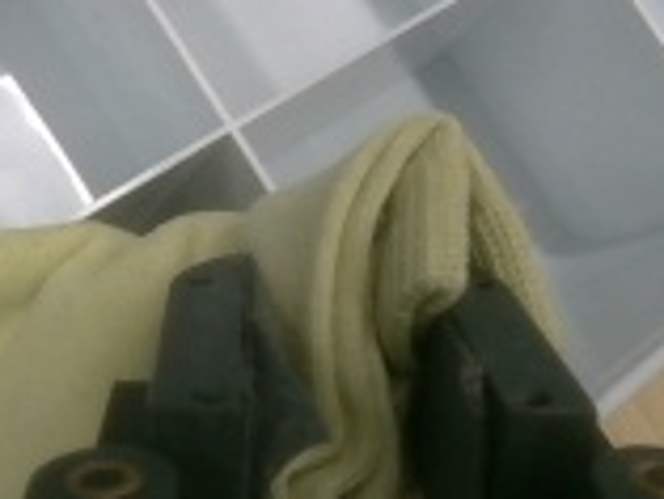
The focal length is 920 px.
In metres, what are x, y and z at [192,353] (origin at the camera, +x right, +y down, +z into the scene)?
(-0.013, 0.009, 0.081)

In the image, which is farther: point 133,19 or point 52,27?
point 52,27

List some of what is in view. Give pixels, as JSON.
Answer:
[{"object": "pale yellow cloth", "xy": [48, 344]}]

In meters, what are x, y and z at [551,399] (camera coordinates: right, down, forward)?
(0.017, 0.012, 0.076)

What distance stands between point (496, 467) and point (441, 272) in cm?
2.4

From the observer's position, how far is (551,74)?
19.5cm

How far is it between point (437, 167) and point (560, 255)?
125 mm

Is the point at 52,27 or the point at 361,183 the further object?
the point at 52,27

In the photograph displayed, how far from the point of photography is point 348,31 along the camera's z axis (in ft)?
0.70

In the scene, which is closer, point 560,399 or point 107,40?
point 560,399

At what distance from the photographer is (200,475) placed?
7.3 cm

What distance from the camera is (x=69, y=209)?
0.600 feet

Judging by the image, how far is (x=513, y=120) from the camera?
21.1cm

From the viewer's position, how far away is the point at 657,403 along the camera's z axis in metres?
0.22

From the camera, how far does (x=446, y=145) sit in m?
0.10

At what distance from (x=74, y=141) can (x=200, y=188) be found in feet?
0.17

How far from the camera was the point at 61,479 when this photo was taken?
66mm
